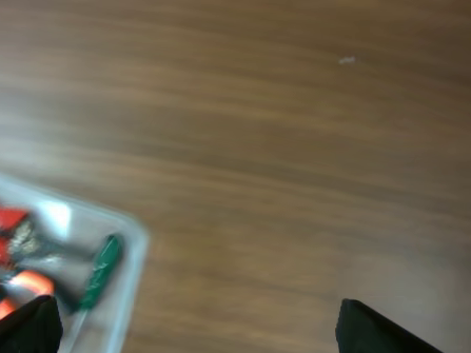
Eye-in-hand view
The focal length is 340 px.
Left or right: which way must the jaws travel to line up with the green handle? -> Left, no doubt.
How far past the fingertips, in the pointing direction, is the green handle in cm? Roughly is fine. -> The green handle: 19 centimetres.
